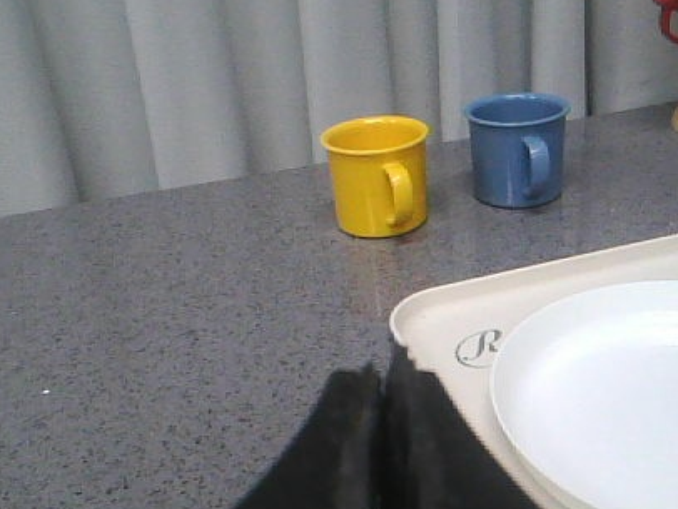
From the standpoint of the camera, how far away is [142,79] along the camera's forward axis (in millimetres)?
678

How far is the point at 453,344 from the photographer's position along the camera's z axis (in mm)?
445

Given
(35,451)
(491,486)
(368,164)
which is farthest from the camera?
(368,164)

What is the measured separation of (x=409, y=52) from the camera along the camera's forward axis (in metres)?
0.73

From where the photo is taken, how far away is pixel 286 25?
69.9 cm

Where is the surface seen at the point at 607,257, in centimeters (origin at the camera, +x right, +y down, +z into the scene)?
(16.5, 0.2, 49.6)

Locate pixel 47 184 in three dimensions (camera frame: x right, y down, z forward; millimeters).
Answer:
(-238, -58, 691)

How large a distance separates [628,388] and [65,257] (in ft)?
1.34

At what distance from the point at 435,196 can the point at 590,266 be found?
0.17 metres

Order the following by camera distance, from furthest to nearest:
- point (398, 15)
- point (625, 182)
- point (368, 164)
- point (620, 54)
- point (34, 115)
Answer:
point (620, 54), point (398, 15), point (34, 115), point (625, 182), point (368, 164)

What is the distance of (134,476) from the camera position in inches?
14.90

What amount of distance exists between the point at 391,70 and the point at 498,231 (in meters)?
0.23

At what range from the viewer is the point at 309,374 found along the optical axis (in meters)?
0.44

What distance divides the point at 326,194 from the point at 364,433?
1.888 feet

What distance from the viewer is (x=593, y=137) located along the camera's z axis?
72.4cm

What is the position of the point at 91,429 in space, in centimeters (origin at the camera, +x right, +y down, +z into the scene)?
(-12.2, 8.6, 41.5)

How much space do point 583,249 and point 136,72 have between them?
1.271ft

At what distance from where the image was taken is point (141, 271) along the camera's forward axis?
57.7 centimetres

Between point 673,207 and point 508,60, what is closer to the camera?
point 673,207

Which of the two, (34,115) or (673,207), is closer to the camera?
(673,207)

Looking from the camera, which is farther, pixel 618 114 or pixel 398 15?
pixel 618 114

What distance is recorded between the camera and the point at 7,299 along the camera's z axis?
55.9 centimetres

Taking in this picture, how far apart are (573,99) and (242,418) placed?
20.12 inches
